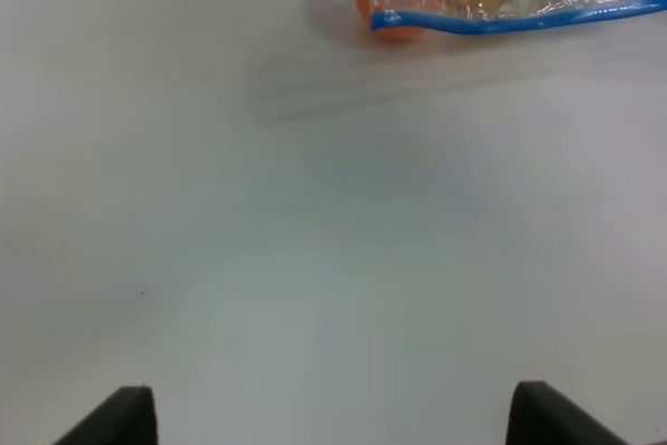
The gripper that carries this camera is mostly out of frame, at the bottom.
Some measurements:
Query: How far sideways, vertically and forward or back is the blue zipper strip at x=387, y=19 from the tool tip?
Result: Right: 0.050 metres; up: 0.050 metres; forward: 0.434 metres.
